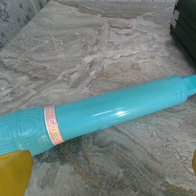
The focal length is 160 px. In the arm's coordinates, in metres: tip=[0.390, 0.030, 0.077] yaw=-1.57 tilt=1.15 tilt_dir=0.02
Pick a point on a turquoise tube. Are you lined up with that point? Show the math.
Turquoise tube: pixel (99, 114)
Going straight down, the gripper lands at: (114, 183)
Offset right in the image ≈ -0.012 m
Offset up in the image ≈ 0.049 m
Image right, in the arm's axes = (cos(yaw), sin(yaw)) = (cos(-1.57), sin(-1.57)) = (0.001, -1.000)
Image up, in the arm's axes = (-sin(yaw), cos(yaw)) = (1.000, 0.001)
Move = offset right × image right + offset up × image up = -0.012 × (0.001, -1.000) + 0.049 × (1.000, 0.001) = (0.049, 0.012) m
Target = tip + move = (0.390, 0.030) + (0.049, 0.012) = (0.439, 0.042) m
Length of the move = √(0.049² + 0.012²) = 0.050 m
Lined up (within 0.02 m)? 0.050 ≥ 0.02, so no
